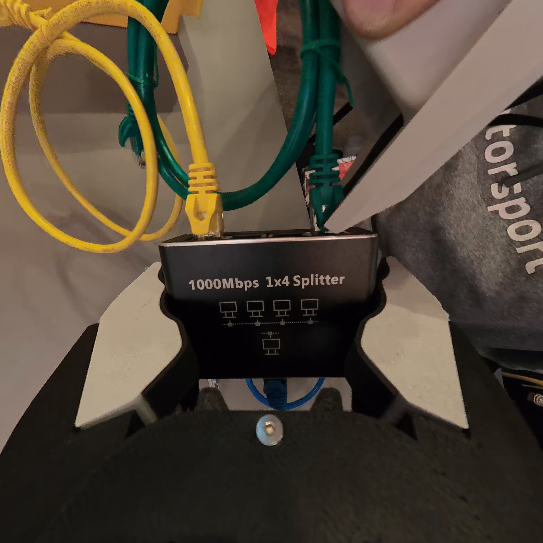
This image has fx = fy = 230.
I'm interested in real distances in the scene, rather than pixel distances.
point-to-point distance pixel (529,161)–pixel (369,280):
26.6 cm.
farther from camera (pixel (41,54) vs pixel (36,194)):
Pixel (36,194).
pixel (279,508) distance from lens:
3.9 cm.
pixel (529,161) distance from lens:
21.5 cm.
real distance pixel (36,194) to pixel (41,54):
14.0 cm.
